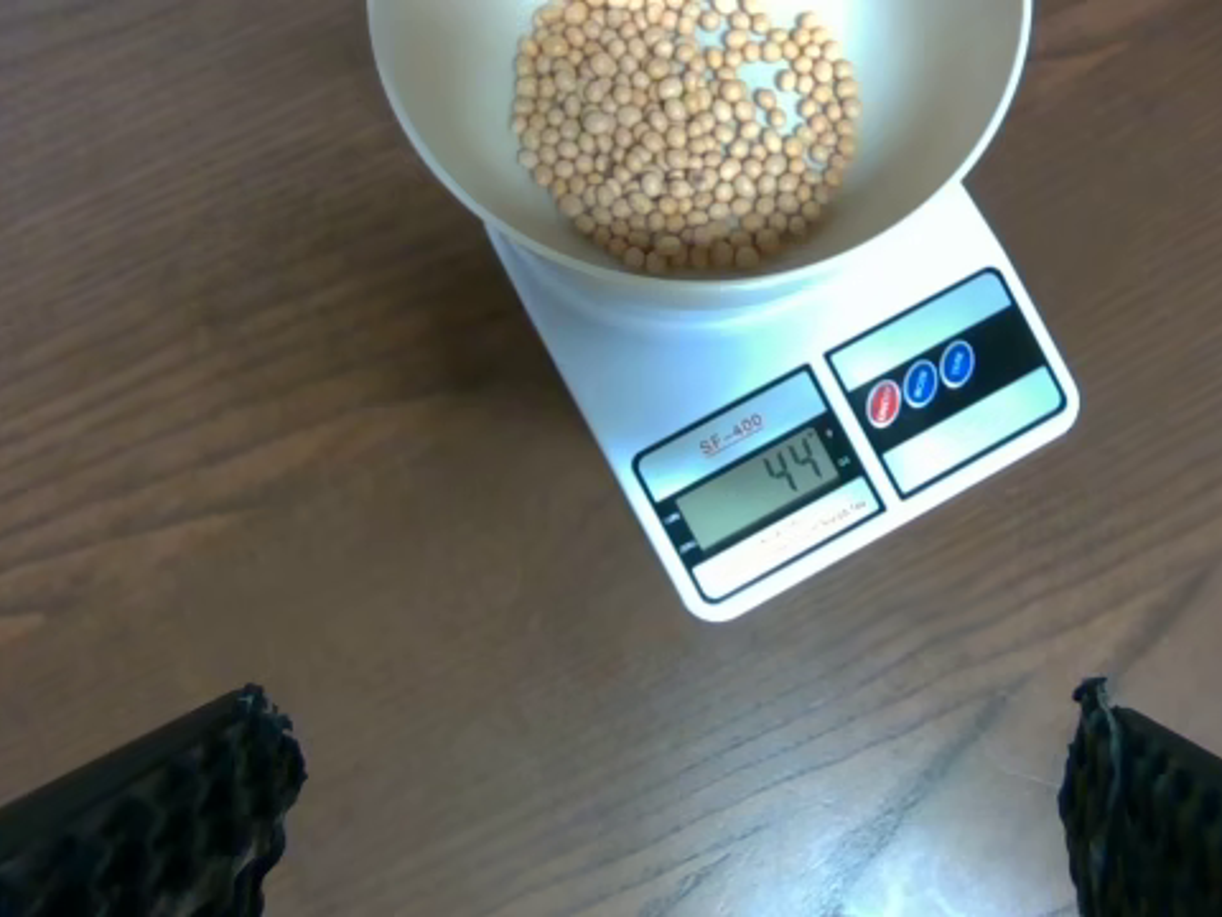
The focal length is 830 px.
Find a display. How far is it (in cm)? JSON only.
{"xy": [790, 472], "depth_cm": 27.2}
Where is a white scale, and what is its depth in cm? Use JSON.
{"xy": [795, 421], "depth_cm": 27.3}
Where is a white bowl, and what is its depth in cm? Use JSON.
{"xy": [938, 49], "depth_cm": 23.6}
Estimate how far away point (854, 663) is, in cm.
27.9
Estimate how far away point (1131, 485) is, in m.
0.288
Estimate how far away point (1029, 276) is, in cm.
30.0
